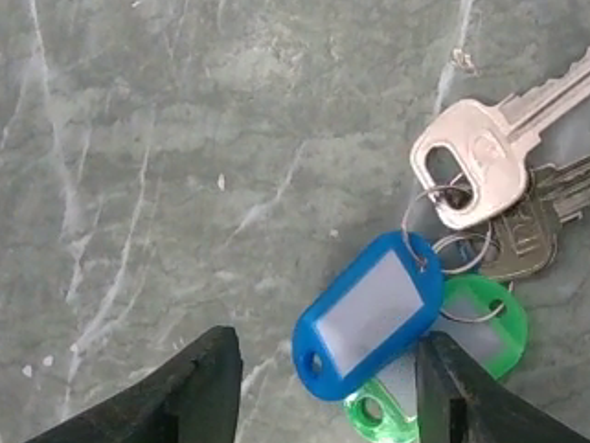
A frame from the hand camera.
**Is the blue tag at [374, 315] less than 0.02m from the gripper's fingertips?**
yes

